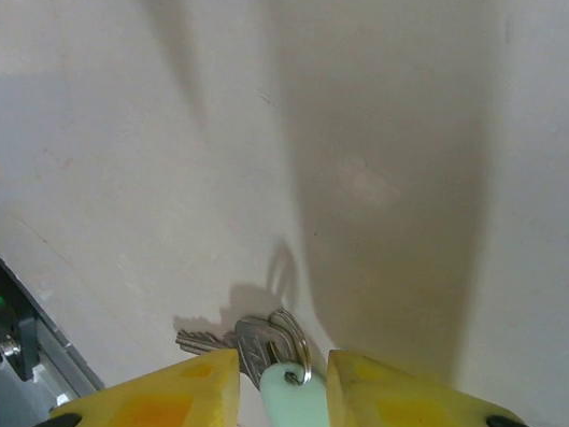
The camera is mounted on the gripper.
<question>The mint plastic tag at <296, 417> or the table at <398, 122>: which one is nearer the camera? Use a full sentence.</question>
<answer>Of the mint plastic tag at <296, 417> and the table at <398, 122>, the lower depth value goes to the table.</answer>
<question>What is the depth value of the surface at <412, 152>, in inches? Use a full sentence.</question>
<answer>Seen from the camera, the surface at <412, 152> lies at a depth of 2.8 inches.</answer>
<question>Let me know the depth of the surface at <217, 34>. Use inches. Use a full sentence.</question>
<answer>Measured from the camera, the surface at <217, 34> is 3.5 inches away.</answer>
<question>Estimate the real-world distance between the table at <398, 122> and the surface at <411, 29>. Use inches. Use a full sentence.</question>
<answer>A string stretched from the table at <398, 122> to the surface at <411, 29> would measure 0.6 inches.</answer>
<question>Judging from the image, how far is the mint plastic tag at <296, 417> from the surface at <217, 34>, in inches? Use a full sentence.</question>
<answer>The surface at <217, 34> lies at a distance from the mint plastic tag at <296, 417> of about 3.7 inches.</answer>
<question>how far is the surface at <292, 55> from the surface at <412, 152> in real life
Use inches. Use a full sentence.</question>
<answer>The distance from the surface at <412, 152> to the surface at <292, 55> is 1.2 inches.</answer>
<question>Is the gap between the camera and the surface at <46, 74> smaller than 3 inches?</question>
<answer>no</answer>
